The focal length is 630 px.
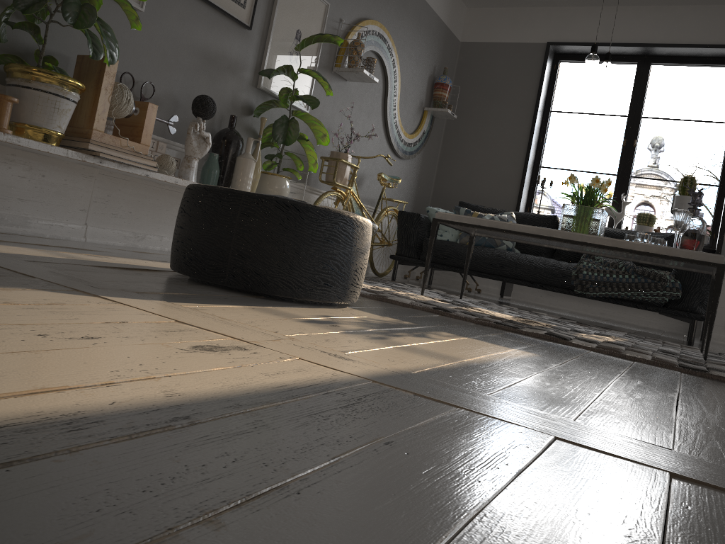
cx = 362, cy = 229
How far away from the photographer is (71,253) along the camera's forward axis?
2320 millimetres

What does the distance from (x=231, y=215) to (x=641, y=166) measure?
36.4m

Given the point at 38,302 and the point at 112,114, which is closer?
the point at 38,302

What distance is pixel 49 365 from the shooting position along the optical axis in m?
0.81

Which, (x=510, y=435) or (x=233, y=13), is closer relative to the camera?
(x=510, y=435)

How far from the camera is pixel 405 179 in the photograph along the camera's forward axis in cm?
613

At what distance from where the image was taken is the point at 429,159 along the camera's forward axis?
6.57 m

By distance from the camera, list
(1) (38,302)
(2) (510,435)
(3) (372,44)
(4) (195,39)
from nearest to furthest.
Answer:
(2) (510,435), (1) (38,302), (4) (195,39), (3) (372,44)

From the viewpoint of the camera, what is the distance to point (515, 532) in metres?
0.57

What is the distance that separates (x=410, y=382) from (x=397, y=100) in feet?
15.5

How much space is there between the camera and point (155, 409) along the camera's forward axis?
2.36ft

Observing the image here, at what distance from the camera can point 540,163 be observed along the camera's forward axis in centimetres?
646

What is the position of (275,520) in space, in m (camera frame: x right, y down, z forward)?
(-0.07, 0.23, 0.50)

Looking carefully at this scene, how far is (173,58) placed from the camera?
3347 millimetres

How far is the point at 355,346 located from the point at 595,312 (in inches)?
206

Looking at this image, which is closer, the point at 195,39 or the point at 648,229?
the point at 195,39

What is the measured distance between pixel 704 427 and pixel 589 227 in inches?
88.2

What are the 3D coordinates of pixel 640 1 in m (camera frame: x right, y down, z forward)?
(2.62, -2.14, 5.91)

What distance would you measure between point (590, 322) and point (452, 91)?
3.12 meters

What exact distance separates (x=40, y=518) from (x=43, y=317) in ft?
2.43

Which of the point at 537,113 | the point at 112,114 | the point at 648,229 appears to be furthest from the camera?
the point at 537,113

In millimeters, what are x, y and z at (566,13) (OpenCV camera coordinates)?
(2052, -2170, 6313)

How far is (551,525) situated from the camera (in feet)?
1.97
